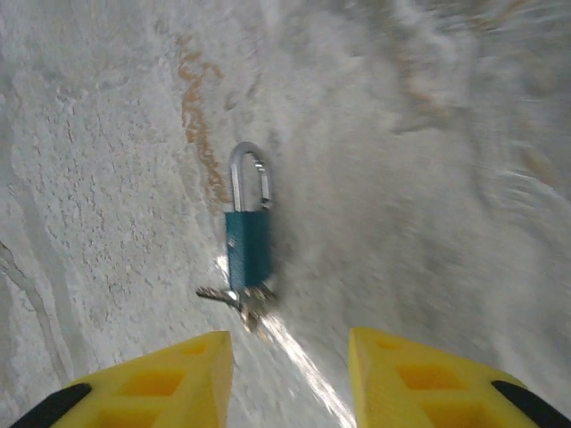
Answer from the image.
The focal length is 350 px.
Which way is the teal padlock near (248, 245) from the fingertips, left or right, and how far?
Left: 1.3 centimeters
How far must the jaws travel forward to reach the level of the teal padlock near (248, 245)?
2.7 centimeters
